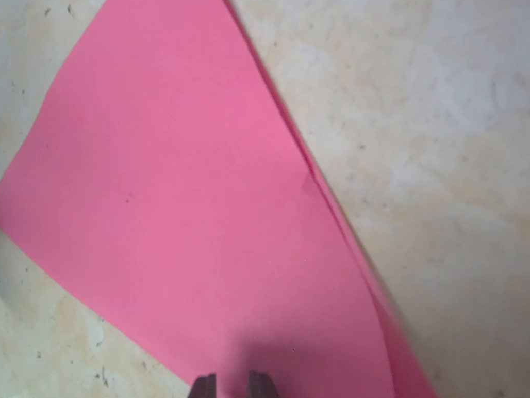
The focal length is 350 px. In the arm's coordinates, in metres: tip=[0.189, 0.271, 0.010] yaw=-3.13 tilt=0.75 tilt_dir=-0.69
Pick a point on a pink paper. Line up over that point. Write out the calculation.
Pink paper: at (164, 197)
Going straight down, the gripper lands at: (240, 380)
Gap right in the image ~ -0.029 m
Gap up in the image ~ 0.046 m
Image right, in the arm's axes = (cos(yaw), sin(yaw)) = (cos(-3.13), sin(-3.13)) = (-1.000, -0.012)
Image up, in the arm's axes = (-sin(yaw), cos(yaw)) = (0.012, -1.000)
Move = gap right * image right + gap up * image up = -0.029 * (-1.000, -0.012) + 0.046 * (0.012, -1.000) = (0.030, -0.046) m
Target = tip + move = (0.189, 0.271) + (0.030, -0.046) = (0.219, 0.225) m
Distance to move = sqrt(0.030**2 + (-0.046)**2) = 0.055 m
Already lined up (within 0.02 m)? 0.055 >= 0.02, so no
